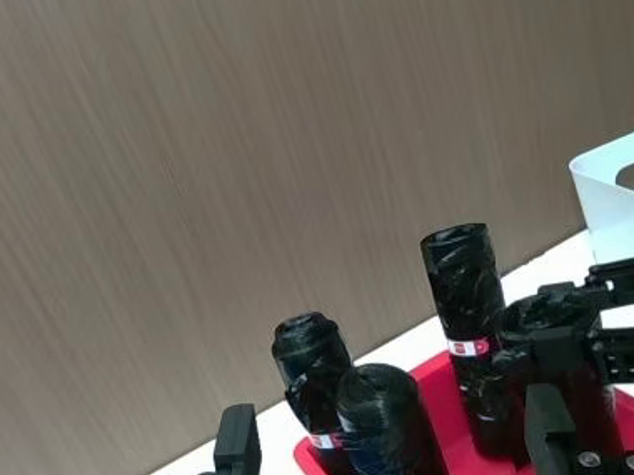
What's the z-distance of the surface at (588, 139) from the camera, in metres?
0.700 metres

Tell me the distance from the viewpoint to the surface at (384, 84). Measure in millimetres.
591 millimetres

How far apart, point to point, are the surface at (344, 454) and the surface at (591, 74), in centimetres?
49.9 centimetres

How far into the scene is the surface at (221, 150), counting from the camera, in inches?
21.6 inches

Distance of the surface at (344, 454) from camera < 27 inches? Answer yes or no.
yes

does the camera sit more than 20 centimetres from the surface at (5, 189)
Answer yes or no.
yes

